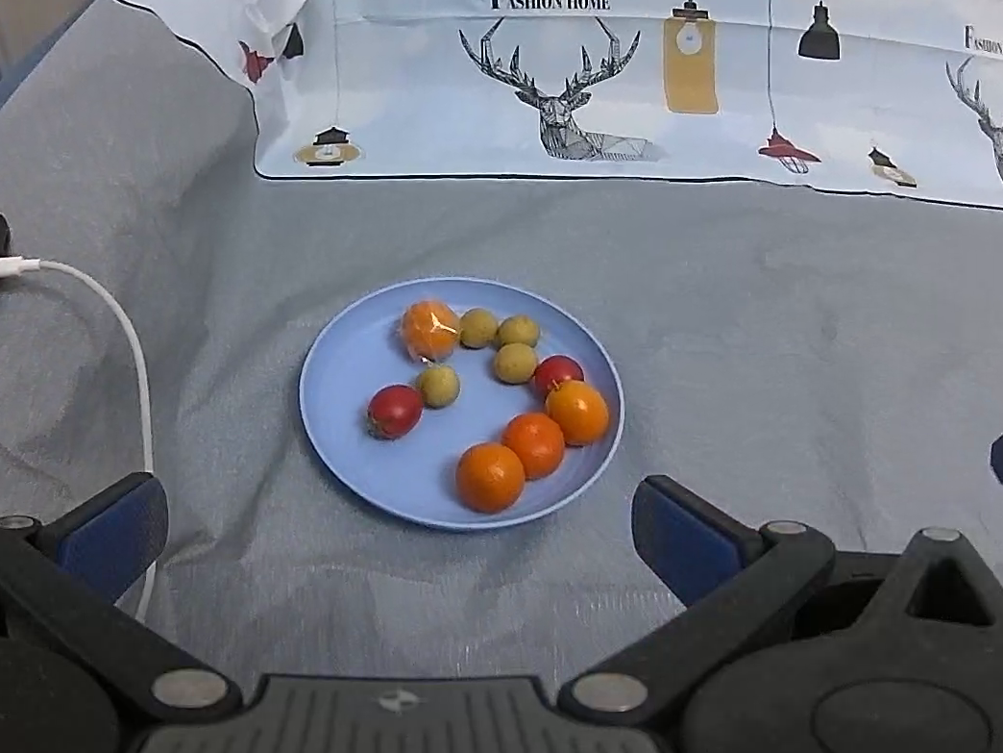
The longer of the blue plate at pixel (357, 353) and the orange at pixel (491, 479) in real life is the blue plate.
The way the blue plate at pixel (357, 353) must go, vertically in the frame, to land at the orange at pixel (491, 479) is down.
